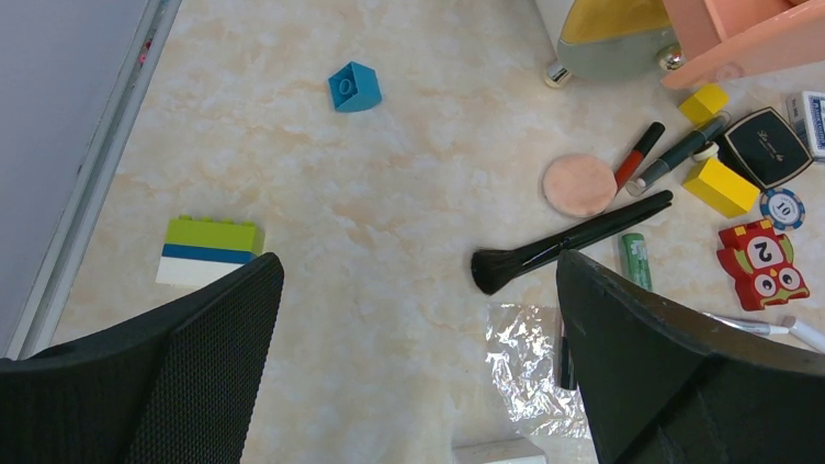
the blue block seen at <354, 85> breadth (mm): 42
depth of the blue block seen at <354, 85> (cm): 40
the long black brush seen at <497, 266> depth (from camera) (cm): 37
